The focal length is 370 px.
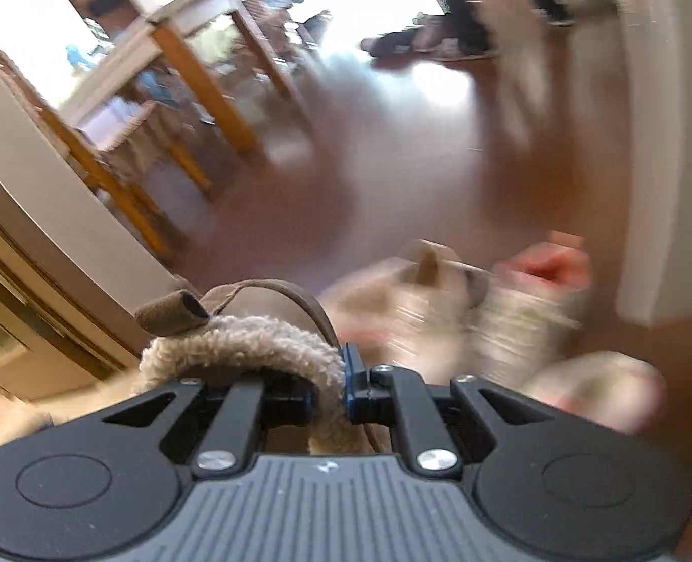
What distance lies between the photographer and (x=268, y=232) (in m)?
0.970

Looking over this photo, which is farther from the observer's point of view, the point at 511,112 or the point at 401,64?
the point at 401,64

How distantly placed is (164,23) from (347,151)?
3.229 ft

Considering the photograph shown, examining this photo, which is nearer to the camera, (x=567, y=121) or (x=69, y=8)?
(x=567, y=121)

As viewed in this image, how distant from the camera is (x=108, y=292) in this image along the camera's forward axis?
0.720m

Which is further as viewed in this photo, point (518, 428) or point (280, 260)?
point (280, 260)

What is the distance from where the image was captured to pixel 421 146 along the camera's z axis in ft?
3.012

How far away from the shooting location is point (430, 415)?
0.075 metres

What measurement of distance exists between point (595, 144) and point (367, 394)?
2.707ft

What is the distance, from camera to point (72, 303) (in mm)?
661

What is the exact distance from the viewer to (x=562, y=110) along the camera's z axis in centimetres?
75.7

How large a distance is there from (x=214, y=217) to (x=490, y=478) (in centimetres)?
127.1

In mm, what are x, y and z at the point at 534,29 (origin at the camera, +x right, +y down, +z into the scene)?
(799, -1024, 1154)

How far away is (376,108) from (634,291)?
102.6 cm

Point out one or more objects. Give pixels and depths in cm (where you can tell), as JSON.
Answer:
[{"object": "brown fur-lined boot", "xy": [246, 339], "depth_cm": 9.4}, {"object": "beige wall", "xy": [8, 173]}]

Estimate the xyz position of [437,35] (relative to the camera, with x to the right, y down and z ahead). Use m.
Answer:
(0.434, -1.116, 1.422)

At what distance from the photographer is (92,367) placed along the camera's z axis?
2.767 feet

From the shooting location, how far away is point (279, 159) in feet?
4.171
